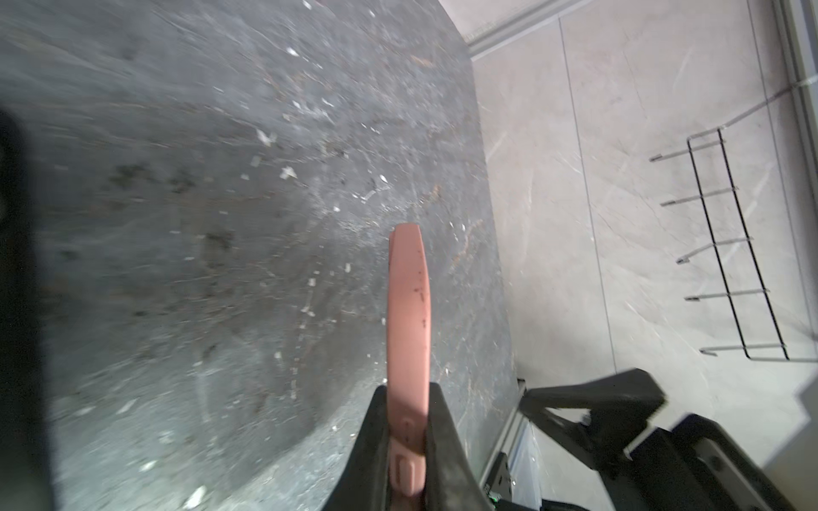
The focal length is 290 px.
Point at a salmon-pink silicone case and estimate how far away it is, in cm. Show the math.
Pixel: (407, 302)
Edge pixels: (387, 360), (429, 360)
Size in pixels = 429 - 387 = 42 px
Real size ≈ 1.0 cm
Depth = focal length × real size / size in pixels = 290 × 1.0 / 42 = 6.9 cm
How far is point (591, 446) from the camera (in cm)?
17.7
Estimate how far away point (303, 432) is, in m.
0.181
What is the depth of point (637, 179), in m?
0.534
